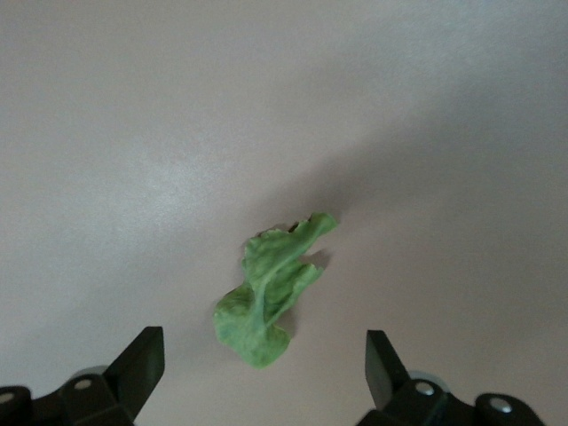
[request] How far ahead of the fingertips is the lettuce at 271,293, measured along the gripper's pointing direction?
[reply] 0.079 m
